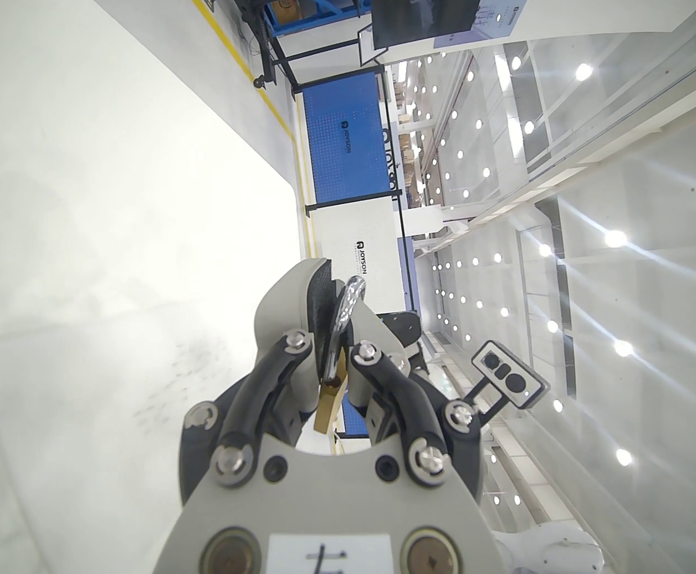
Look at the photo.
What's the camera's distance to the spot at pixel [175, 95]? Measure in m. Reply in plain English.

The depth is 0.28 meters.

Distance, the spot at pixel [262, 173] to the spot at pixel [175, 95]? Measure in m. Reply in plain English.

Estimated: 0.23 meters.

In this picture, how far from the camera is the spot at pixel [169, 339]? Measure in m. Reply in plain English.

About 0.25 meters.

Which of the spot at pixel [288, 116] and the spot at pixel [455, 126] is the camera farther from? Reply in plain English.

I'd go with the spot at pixel [455, 126].

